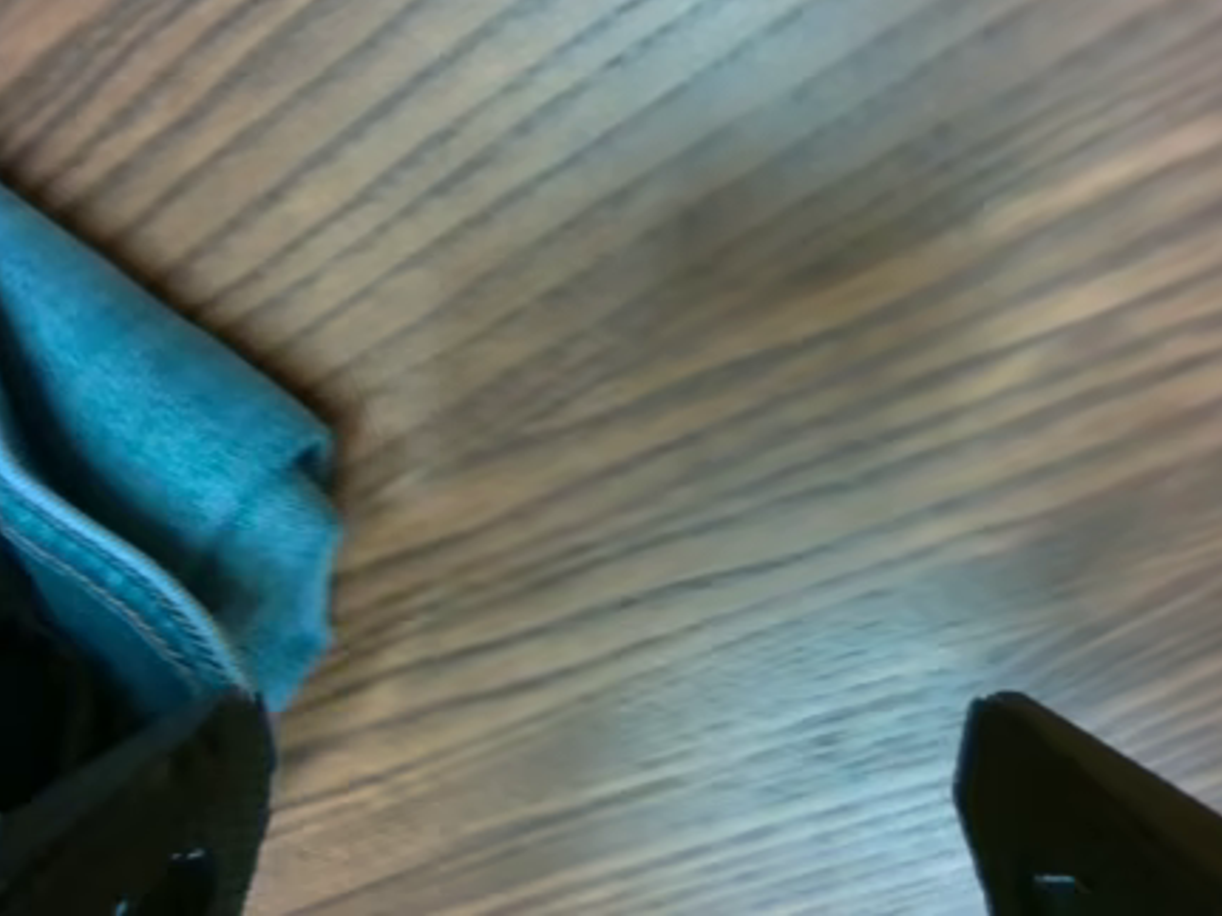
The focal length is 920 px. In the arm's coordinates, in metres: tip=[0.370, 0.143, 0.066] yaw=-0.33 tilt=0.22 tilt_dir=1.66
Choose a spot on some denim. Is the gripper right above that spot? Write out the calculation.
Denim: at (26, 523)
Spot straight below the gripper: (651, 503)
Offset right in the image ≈ -0.086 m
Offset up in the image ≈ 0.008 m, after correcting for the viewing angle (in raw pixels, the point is below the landing spot)
Image right, in the arm's axes = (cos(yaw), sin(yaw)) = (cos(-0.33), sin(-0.33)) = (0.946, -0.324)
Image up, in the arm's axes = (-sin(yaw), cos(yaw)) = (0.324, 0.946)
Move = offset right × image right + offset up × image up = -0.086 × (0.946, -0.324) + 0.008 × (0.324, 0.946) = (-0.079, 0.035) m
New position = tip + move = (0.370, 0.143) + (-0.079, 0.035) = (0.291, 0.178) m
Distance to move = √((-0.079)² + 0.035²) = 0.086 m
Lined up (within 0.02 m)? 0.086 ≥ 0.02, so no
